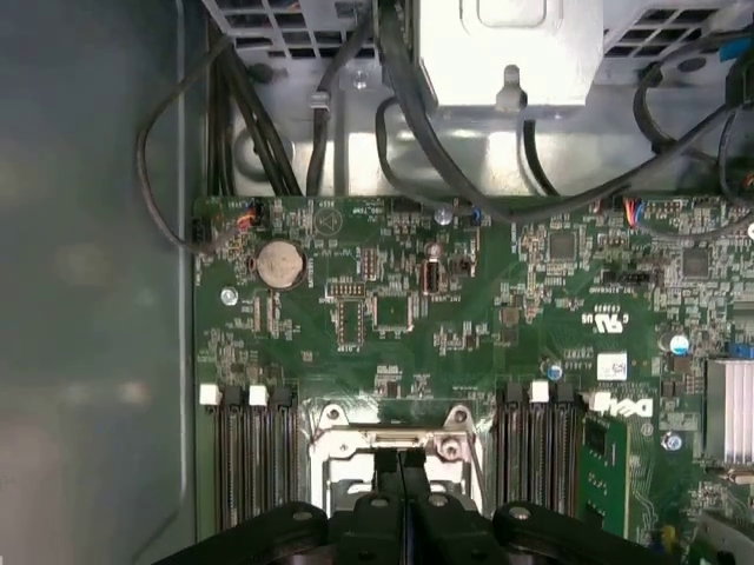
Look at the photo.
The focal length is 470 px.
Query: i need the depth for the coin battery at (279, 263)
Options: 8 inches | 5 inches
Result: 8 inches
